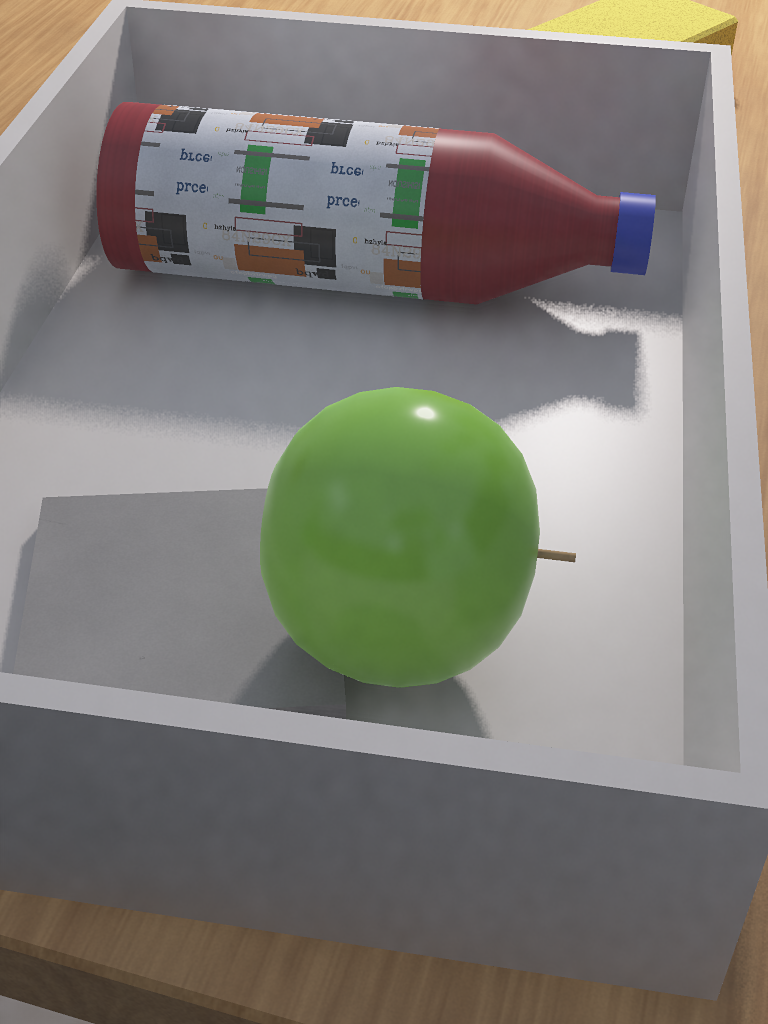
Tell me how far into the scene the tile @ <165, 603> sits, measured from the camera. 0.399 m.
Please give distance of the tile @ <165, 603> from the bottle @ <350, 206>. 0.177 m.
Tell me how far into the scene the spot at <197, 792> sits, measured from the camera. 0.298 m.
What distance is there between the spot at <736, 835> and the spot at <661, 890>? 0.026 m.
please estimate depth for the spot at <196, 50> 0.580 m.
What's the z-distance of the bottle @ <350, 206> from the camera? 0.495 m.
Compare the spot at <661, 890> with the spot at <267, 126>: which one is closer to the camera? The spot at <661, 890>.
